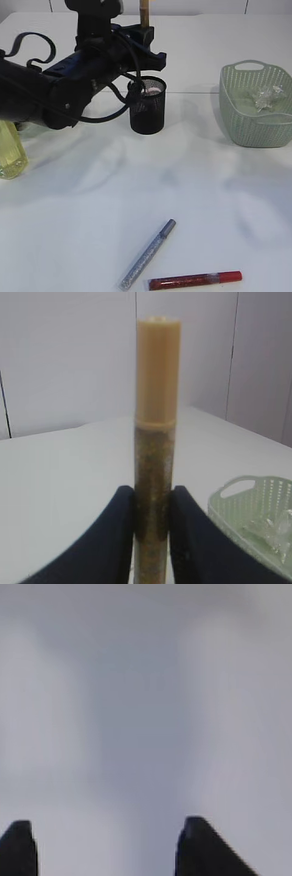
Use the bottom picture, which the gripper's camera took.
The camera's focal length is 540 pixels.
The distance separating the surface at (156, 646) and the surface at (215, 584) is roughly 5.6 cm.
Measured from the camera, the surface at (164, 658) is 35.6 cm away.
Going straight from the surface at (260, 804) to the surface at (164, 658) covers 11.6 cm.
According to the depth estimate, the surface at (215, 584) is 35.9 cm from the camera.
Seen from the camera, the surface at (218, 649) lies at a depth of 36.0 cm.
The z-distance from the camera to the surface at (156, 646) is 35.5 cm.
